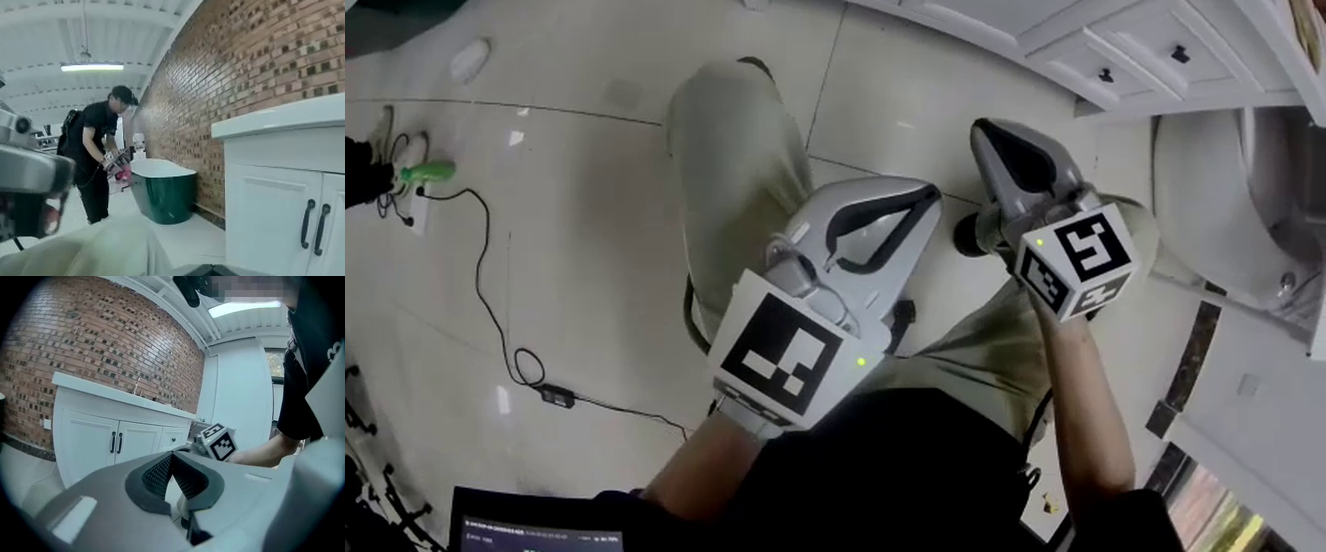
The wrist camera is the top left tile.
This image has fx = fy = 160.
Please give distance of the green tub @ (160, 188) from pixel (210, 212). (Unit: centimetres)

~56 centimetres

how far away is the green tub @ (160, 188) from the camera in this shot
(Unit: centimetres)

~156 centimetres

From this vantage point, how far off is pixel (309, 201)? (Unit: centimetres)

~25 centimetres

Which has more distance from the camera: pixel (293, 68) or pixel (192, 255)?

pixel (192, 255)

What's the difference between how far pixel (160, 122) is and how far pixel (216, 42) is from the camera? (Unit: centimetres)

~164 centimetres

the depth at pixel (210, 212)? (Unit: centimetres)

~144 centimetres

What distance separates pixel (215, 53) from the camera? (Unit: centimetres)

~146 centimetres

What distance is there between pixel (192, 255) and pixel (309, 201)? (Unit: centimetres)

~101 centimetres

